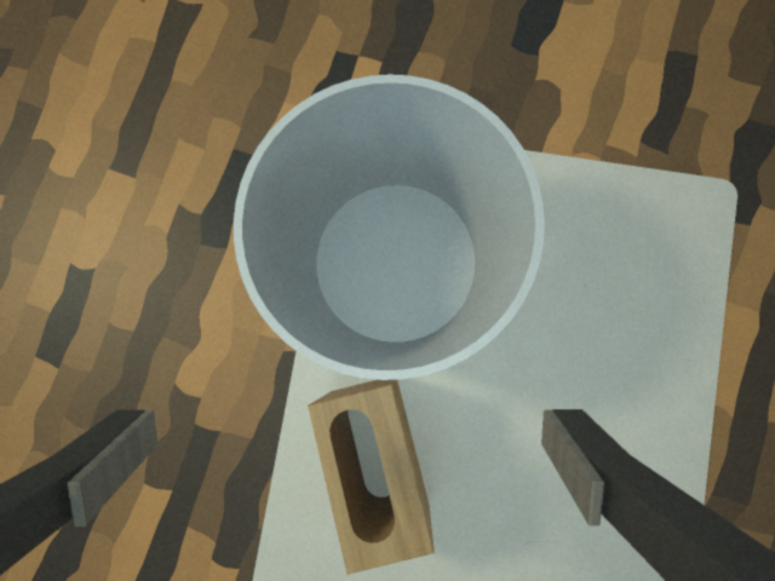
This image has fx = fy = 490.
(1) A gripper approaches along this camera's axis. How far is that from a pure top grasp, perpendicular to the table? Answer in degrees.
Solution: around 7°
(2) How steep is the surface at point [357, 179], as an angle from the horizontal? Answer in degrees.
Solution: around 83°
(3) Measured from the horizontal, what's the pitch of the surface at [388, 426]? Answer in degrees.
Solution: around 0°
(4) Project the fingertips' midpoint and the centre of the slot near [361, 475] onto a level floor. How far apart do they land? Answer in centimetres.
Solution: around 2.9 centimetres
